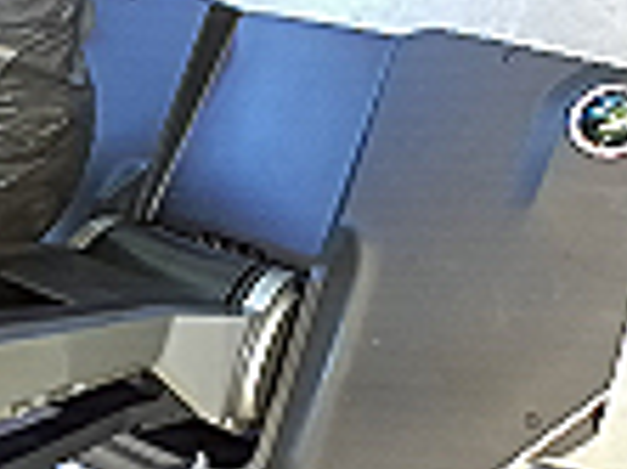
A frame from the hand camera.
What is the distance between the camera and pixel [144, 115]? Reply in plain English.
It's about 497 mm away.
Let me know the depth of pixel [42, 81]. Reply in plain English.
Close to 281 mm.
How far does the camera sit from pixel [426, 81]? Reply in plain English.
435 mm, roughly.
